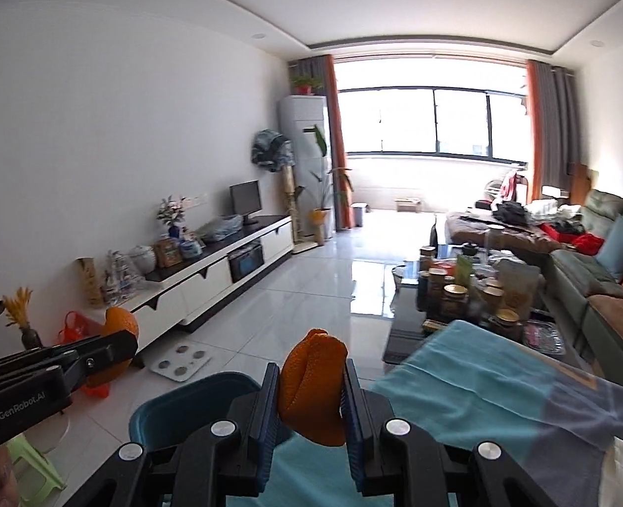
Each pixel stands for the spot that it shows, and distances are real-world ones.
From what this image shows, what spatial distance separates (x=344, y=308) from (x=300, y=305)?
0.305 m

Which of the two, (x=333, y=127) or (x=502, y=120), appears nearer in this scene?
(x=333, y=127)

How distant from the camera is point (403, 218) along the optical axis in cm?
454.8

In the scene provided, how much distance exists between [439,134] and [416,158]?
2.026 feet

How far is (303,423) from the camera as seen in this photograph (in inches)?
3.67

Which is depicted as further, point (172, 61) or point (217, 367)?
point (172, 61)

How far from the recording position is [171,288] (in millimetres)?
1656

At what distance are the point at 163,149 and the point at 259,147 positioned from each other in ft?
4.135

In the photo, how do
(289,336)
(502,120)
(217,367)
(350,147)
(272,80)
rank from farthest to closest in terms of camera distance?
1. (350,147)
2. (502,120)
3. (272,80)
4. (289,336)
5. (217,367)

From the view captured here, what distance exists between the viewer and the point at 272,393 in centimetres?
9.2

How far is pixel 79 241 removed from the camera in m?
1.394

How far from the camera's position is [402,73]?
13.134 ft

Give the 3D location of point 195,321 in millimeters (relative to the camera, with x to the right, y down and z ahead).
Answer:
(-755, 429, 1851)

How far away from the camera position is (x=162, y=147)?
1948 millimetres

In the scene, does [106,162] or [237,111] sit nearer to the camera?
[106,162]

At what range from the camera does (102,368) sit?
0.128 metres

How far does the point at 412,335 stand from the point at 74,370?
1.008 metres

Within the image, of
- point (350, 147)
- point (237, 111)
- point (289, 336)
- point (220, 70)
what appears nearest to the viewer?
point (289, 336)

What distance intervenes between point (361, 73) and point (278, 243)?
3.148 m

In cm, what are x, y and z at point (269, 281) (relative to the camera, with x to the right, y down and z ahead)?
(-36.0, 23.8, 256.3)

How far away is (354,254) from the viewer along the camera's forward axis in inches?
121.53

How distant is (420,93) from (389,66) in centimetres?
93.2

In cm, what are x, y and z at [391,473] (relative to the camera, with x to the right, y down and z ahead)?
(2.0, 5.2, 5.7)
